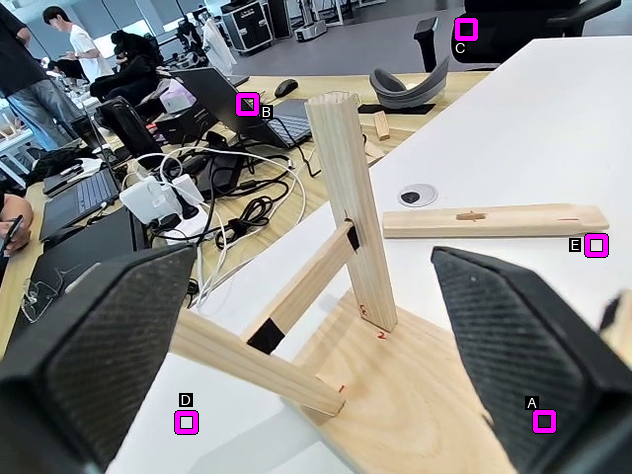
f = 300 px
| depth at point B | 66 centimeters |
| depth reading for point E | 32 centimeters |
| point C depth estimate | 132 centimeters |
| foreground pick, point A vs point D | point A |
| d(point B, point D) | 60 centimeters |
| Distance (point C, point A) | 172 centimeters |
